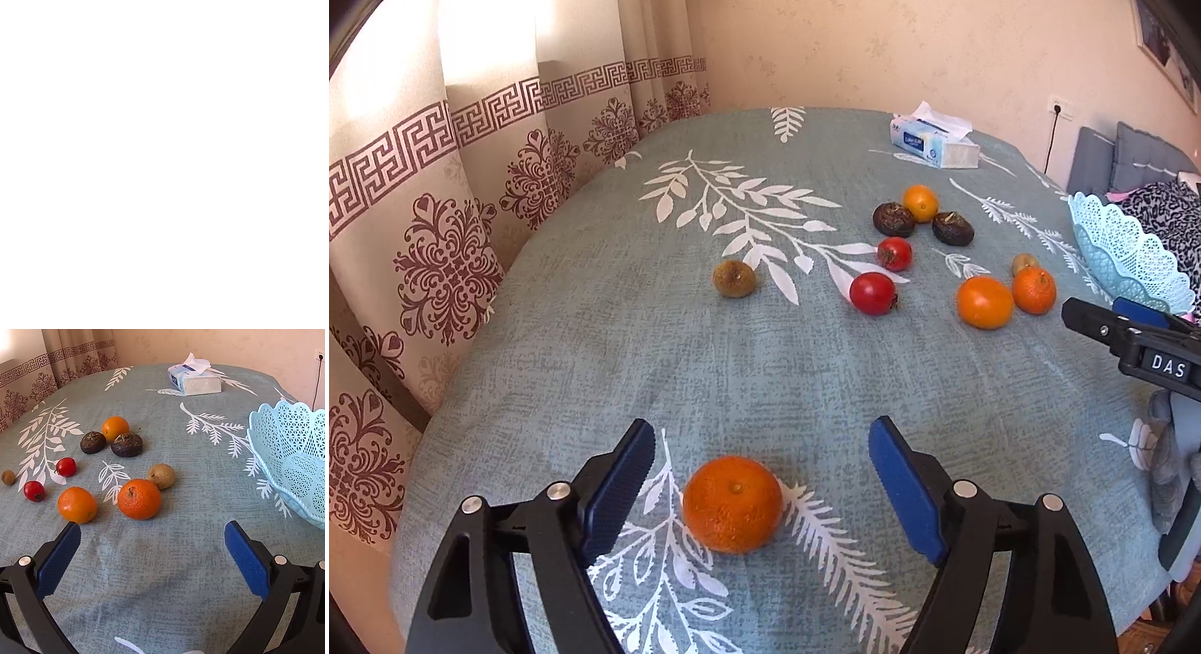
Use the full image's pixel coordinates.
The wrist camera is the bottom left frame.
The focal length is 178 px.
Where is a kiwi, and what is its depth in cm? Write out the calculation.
Pixel: (161, 475)
Endpoints: (152, 466), (172, 485)
Span in pixels = √((172 − 152)² + (485 − 466)²) = 28 px
Actual span ≈ 2.8 cm
Distance from the camera = focal length × actual span / span in pixels = 178 × 2.8 / 28 = 17.8 cm
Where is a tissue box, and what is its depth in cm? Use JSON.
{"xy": [195, 380], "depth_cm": 32.8}
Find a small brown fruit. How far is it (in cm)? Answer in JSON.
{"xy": [8, 476], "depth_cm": 21.5}
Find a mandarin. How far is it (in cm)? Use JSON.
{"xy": [139, 498], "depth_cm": 14.6}
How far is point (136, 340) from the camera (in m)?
0.926
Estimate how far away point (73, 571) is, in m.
0.126
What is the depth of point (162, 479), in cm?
17.3
